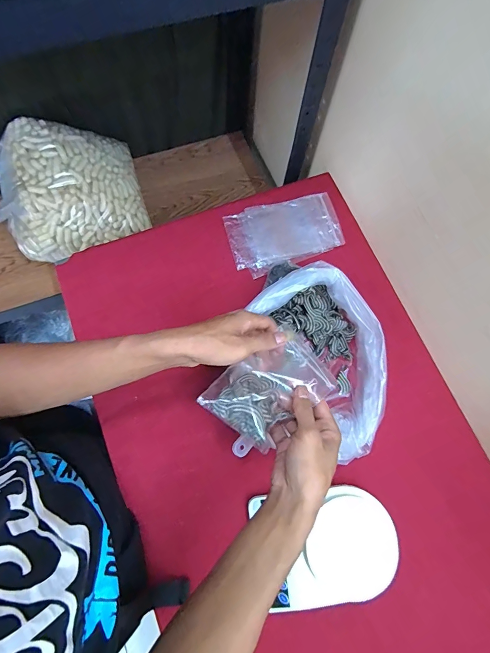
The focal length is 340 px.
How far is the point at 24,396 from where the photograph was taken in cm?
32.6

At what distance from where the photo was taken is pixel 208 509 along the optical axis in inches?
17.64

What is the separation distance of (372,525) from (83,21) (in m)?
0.639

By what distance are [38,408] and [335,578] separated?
40.2 cm

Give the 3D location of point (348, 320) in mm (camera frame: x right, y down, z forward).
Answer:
(159, -9, 516)

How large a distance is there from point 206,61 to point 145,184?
28.5 cm

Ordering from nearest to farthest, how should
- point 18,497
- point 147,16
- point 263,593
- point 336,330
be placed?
point 18,497 → point 263,593 → point 147,16 → point 336,330

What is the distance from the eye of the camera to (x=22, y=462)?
274 millimetres

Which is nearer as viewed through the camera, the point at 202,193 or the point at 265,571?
the point at 265,571

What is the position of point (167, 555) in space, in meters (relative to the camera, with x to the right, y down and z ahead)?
(-0.099, 0.291, 0.427)

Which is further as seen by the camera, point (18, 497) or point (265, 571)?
point (265, 571)

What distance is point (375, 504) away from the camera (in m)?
0.432

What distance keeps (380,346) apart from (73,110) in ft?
2.378

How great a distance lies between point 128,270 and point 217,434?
295 millimetres

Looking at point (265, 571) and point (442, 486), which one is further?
point (442, 486)

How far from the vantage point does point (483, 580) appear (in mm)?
504

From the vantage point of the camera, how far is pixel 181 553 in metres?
0.427

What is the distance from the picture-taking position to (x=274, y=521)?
1.046 feet

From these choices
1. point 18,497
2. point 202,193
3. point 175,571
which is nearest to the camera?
point 18,497

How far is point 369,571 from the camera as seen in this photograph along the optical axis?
0.410 metres

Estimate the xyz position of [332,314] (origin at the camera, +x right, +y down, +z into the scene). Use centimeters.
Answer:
(13.6, -1.9, 52.1)

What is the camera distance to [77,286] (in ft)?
1.762

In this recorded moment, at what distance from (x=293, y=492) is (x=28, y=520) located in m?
0.222
